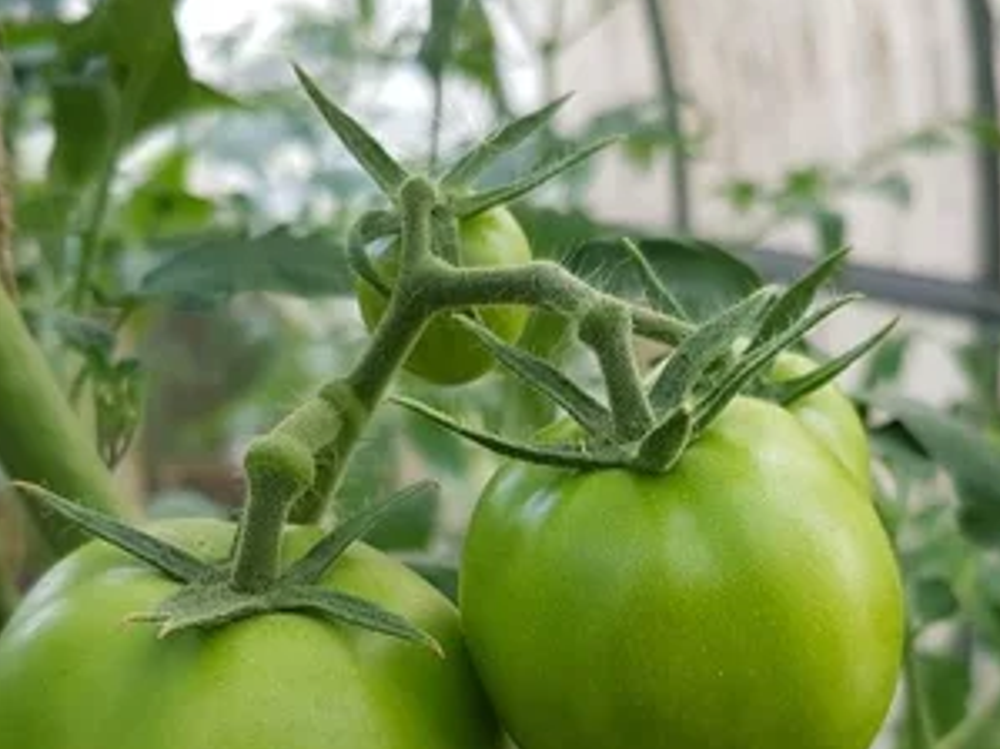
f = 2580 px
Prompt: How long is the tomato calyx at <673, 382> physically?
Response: 59 mm

